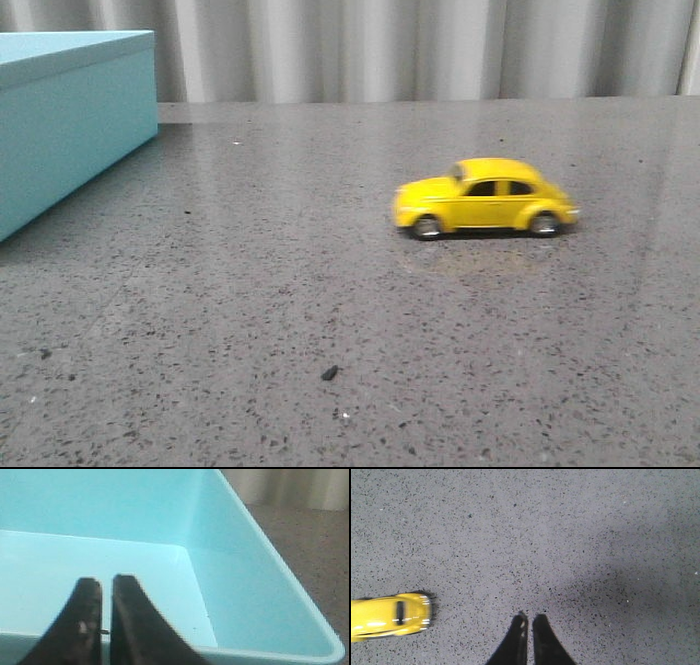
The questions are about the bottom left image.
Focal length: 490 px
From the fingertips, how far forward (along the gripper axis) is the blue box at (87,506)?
Only counting the approach direction, the blue box at (87,506) is forward of the fingertip plane by 37.1 centimeters.
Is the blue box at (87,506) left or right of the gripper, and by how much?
To be in line with the blue box at (87,506), the fingertips should slide 1.4 centimeters to the left.
